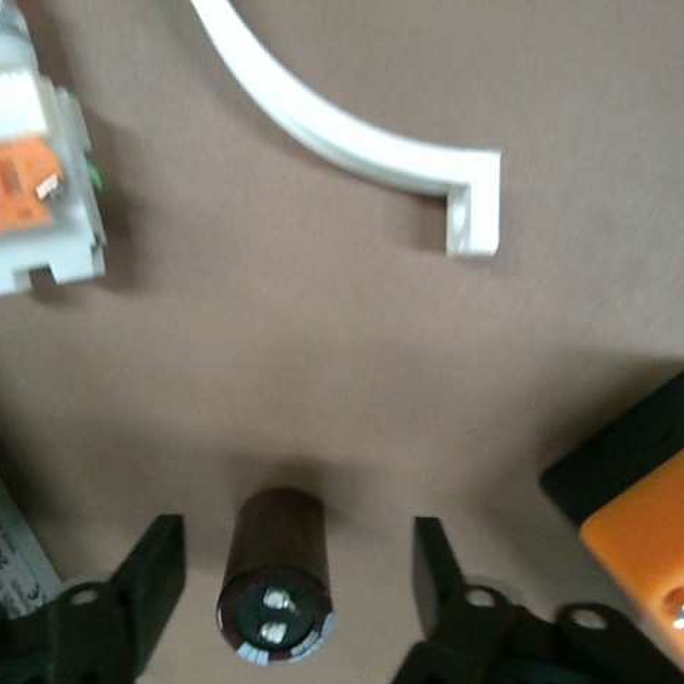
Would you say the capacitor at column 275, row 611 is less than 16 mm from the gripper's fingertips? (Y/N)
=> N.
